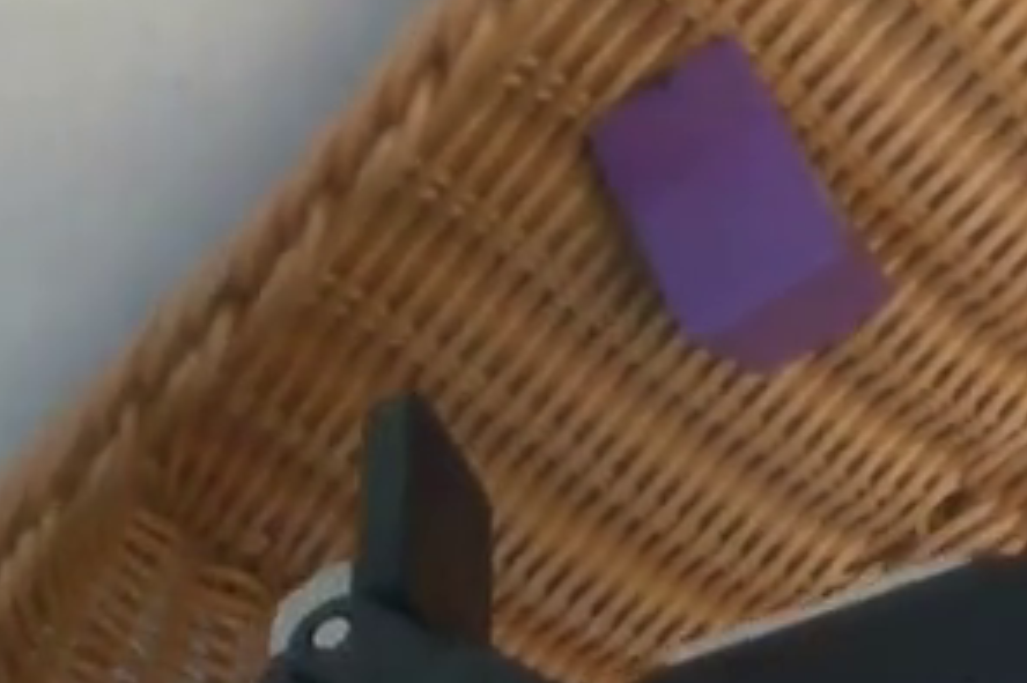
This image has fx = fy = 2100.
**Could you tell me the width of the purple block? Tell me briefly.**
3.1 centimeters, roughly.

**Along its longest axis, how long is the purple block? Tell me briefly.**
around 5.7 centimeters

